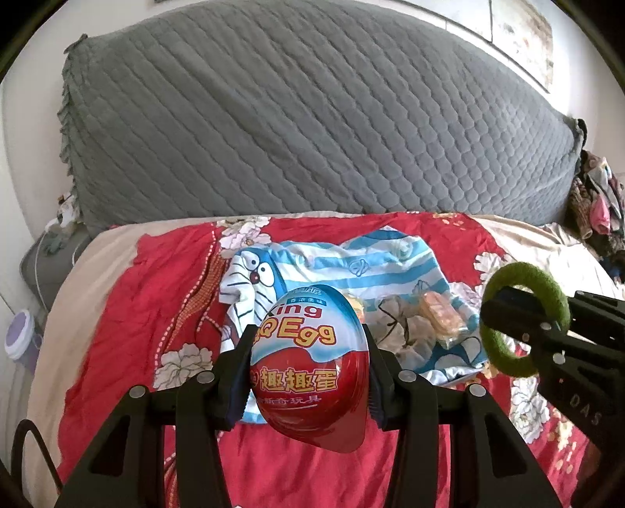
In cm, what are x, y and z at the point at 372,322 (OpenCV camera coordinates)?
(7.9, 6.8, 28.9)

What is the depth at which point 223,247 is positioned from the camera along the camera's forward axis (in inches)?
16.00

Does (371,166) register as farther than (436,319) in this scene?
Yes

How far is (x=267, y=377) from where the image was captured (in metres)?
0.078

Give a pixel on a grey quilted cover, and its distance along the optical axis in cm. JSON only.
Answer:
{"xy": [313, 117], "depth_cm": 44.8}

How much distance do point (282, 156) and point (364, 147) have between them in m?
0.191

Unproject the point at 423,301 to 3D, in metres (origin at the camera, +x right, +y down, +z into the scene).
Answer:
(0.148, 0.043, 0.285)

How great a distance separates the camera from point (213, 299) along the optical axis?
1.088 ft

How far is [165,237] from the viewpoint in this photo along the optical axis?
1.379ft

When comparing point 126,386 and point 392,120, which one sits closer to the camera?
point 126,386

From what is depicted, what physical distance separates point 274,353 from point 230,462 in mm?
210

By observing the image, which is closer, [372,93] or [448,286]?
[448,286]

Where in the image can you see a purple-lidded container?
(20, 336)

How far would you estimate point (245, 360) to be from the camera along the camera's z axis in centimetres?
8.8

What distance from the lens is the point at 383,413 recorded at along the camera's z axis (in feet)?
0.213

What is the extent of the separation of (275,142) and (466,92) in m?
0.552

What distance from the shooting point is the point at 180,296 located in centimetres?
32.8

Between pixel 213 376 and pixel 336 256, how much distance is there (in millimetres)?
303

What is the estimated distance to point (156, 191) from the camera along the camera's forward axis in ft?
1.543

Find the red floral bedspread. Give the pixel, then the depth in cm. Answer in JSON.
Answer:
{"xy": [129, 313], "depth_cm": 28.6}
